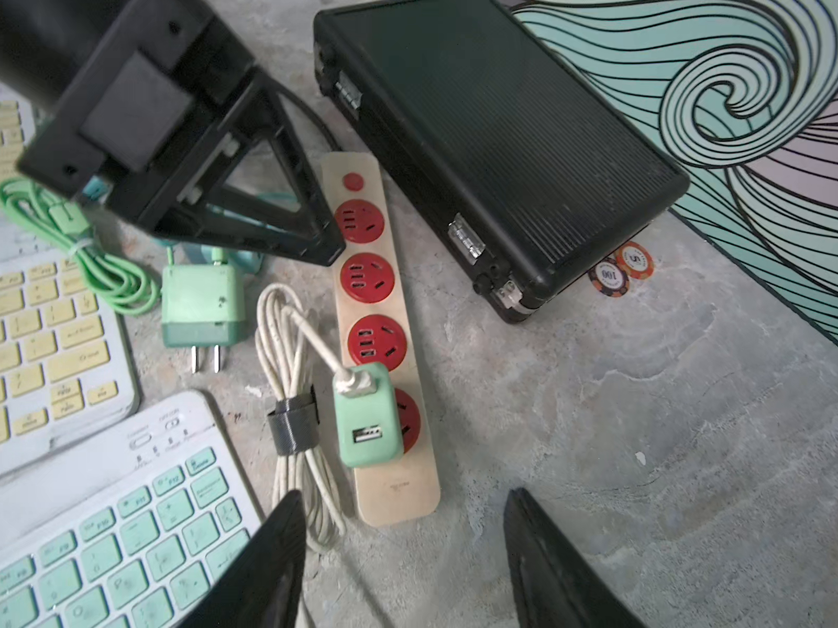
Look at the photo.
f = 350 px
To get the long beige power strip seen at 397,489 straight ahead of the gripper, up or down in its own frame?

down

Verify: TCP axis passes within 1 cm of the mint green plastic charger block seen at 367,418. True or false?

False

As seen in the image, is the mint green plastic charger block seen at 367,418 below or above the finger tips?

Above

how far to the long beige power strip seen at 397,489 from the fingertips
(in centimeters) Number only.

10.3

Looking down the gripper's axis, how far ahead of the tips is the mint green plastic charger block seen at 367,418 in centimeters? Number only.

5.5

